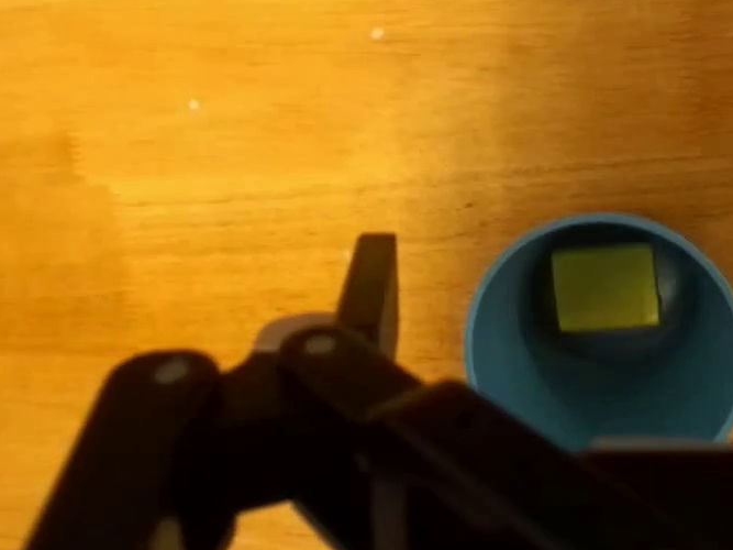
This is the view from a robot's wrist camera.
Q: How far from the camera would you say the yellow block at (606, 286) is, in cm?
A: About 26.5 centimeters from the camera.
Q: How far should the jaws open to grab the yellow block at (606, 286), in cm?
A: 3.4 centimeters
